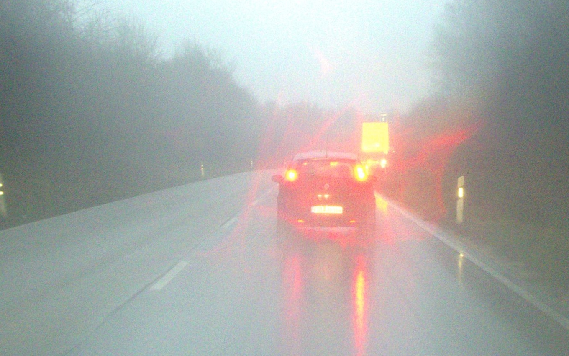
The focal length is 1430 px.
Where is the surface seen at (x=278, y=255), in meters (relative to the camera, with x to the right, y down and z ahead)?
(-0.10, 1.24, 23.03)

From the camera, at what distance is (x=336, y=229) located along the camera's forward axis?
23.0m

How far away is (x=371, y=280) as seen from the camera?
23.0 meters

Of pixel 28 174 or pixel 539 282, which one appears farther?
pixel 28 174

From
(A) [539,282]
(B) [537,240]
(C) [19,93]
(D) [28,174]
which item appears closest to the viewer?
(A) [539,282]

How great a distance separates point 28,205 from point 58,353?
18.6 metres

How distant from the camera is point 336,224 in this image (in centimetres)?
2301

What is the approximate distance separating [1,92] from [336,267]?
79.2 feet

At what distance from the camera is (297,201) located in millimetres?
23045

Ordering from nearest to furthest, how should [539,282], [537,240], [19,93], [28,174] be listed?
1. [539,282]
2. [537,240]
3. [28,174]
4. [19,93]

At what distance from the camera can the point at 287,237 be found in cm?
2301

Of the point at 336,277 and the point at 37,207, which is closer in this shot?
the point at 336,277

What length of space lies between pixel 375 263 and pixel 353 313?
2.86 ft

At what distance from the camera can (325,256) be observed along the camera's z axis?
75.6 ft

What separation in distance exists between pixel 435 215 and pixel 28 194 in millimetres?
8214

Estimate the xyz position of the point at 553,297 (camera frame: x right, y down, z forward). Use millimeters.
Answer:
(2792, 1237, 14811)

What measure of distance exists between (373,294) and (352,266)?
571 mm

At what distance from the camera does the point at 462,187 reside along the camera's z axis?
1141 inches

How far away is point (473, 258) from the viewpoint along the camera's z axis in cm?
2898

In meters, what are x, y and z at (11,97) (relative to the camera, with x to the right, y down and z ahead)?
(-9.01, -2.62, 47.56)

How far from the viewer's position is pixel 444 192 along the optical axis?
95.4 ft

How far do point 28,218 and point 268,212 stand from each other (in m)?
7.58

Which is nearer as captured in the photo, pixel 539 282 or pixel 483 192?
pixel 539 282
